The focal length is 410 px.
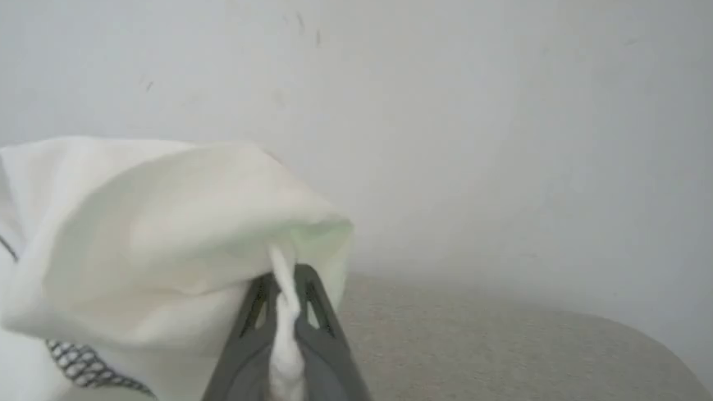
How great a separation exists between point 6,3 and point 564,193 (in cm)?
59.7

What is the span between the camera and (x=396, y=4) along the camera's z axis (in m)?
0.354

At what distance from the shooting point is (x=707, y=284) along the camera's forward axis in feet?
1.595

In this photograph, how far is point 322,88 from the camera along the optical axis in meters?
0.397

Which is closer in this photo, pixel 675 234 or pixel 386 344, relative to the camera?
pixel 386 344

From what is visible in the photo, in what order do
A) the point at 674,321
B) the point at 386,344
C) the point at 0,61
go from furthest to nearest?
the point at 674,321
the point at 0,61
the point at 386,344

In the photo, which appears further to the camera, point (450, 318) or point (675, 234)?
point (675, 234)

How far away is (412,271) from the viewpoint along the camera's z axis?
515 mm

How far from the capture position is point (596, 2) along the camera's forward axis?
346mm

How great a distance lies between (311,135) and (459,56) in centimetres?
15.4

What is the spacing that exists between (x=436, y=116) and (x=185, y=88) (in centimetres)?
25.2

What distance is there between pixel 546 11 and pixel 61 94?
484mm

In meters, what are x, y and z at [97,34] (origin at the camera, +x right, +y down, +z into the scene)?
(-0.259, -0.169, 0.378)

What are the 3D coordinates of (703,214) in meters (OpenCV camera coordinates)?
(0.333, 0.014, 0.440)

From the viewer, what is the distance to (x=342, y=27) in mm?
366

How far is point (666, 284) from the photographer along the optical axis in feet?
1.614

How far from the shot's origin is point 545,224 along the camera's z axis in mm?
462
